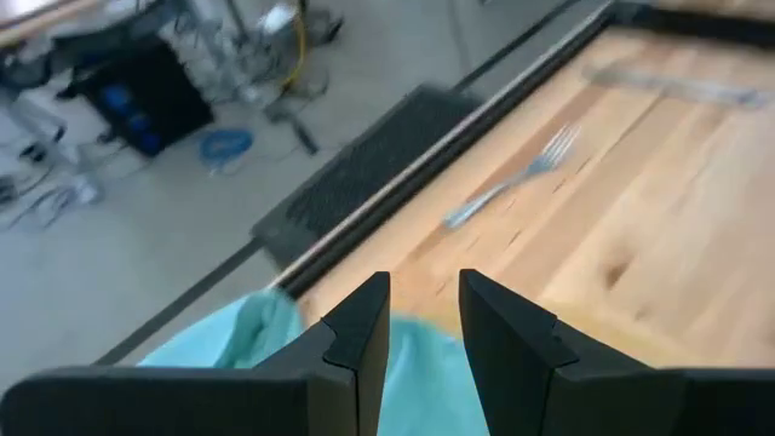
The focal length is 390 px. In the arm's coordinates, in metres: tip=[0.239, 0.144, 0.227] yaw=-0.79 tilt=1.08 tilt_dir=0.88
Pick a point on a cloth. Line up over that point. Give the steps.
Cloth: at (431, 407)
Going straight down, the gripper lands: below the image
Gap right in the image ≈ -0.020 m
Gap up in the image ≈ 0.031 m
Image right, in the arm's axes = (cos(yaw), sin(yaw)) = (cos(-0.79), sin(-0.79)) = (0.704, -0.710)
Image up, in the arm's axes = (-sin(yaw), cos(yaw)) = (0.710, 0.704)
Move = gap right × image right + gap up × image up = -0.020 × (0.704, -0.710) + 0.031 × (0.710, 0.704) = (0.008, 0.036) m
New position = tip + move = (0.239, 0.144) + (0.008, 0.036) = (0.247, 0.180) m
Length of the move = √(0.008² + 0.036²) = 0.037 m
Lined up to begin with (within 0.02 m)? 0.037 ≥ 0.02, so no
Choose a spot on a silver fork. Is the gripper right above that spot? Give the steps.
Silver fork: at (547, 161)
Going straight down, the gripper lands: below the image
Gap right in the image ≈ 0.135 m
Gap up in the image ≈ 0.305 m
Image right, in the arm's axes = (cos(yaw), sin(yaw)) = (cos(-0.79), sin(-0.79)) = (0.704, -0.710)
Image up, in the arm's axes = (-sin(yaw), cos(yaw)) = (0.710, 0.704)
Move = gap right × image right + gap up × image up = 0.135 × (0.704, -0.710) + 0.305 × (0.710, 0.704) = (0.312, 0.119) m
New position = tip + move = (0.239, 0.144) + (0.312, 0.119) = (0.551, 0.263) m
Length of the move = √(0.312² + 0.119²) = 0.334 m
Lined up (within 0.02 m)? 0.334 ≥ 0.02, so no
